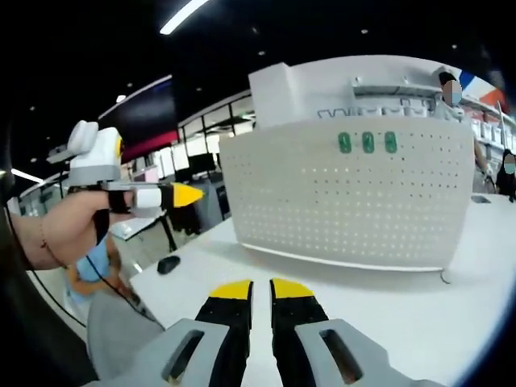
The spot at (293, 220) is 12.5 cm above the table.
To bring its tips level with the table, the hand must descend 22.8 cm.
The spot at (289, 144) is 32.5 cm above the table.
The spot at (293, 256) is 0.0 cm above the table.
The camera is 31.8 cm above the table.
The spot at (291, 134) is 34.8 cm above the table.
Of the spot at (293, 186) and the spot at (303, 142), the spot at (303, 142) is higher.
